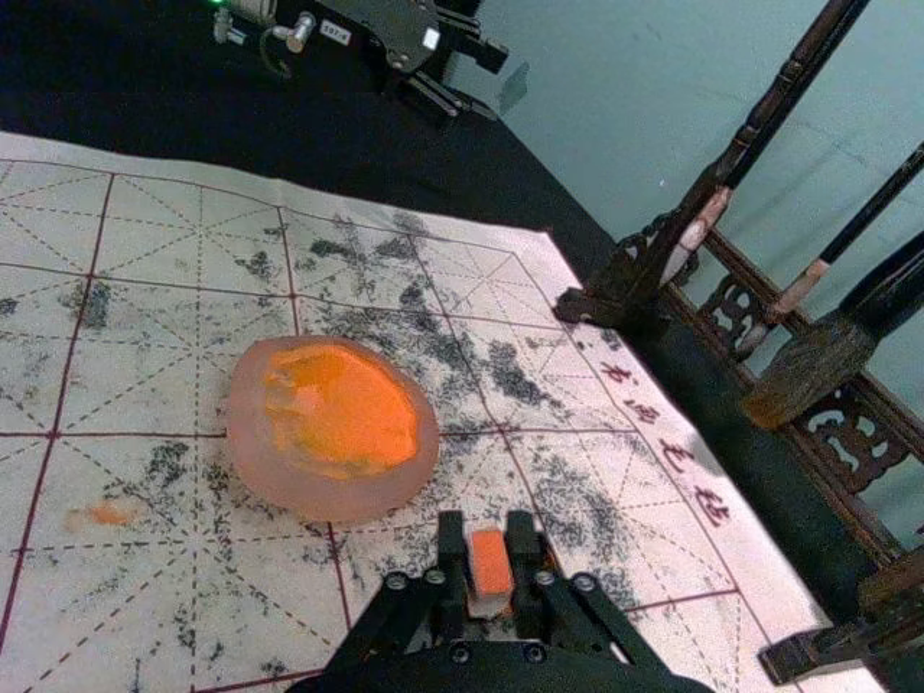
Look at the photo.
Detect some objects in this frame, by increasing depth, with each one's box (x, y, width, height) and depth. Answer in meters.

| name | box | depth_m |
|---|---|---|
| white calligraphy felt mat | [0, 136, 824, 557] | 0.189 |
| calligraphy brush | [742, 231, 182, 198] | 0.264 |
| dark wooden brush stand | [661, 231, 263, 449] | 0.277 |
| calligraphy brush | [651, 0, 218, 287] | 0.366 |

